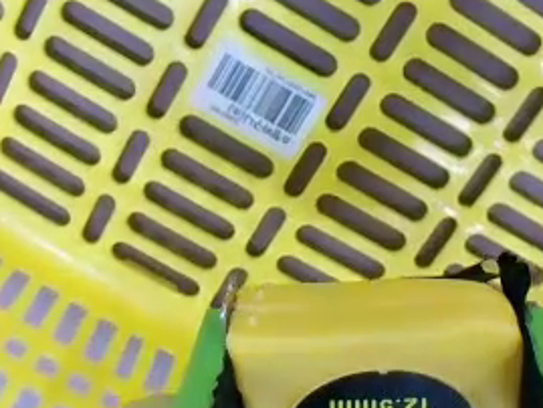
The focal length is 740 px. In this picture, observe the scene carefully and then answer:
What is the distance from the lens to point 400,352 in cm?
12.7

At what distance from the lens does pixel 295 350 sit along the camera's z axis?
0.423 feet

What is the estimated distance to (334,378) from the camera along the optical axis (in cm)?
13.0

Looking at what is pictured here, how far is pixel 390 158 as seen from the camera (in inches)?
10.94

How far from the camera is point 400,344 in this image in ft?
0.42

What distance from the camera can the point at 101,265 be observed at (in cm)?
30.7
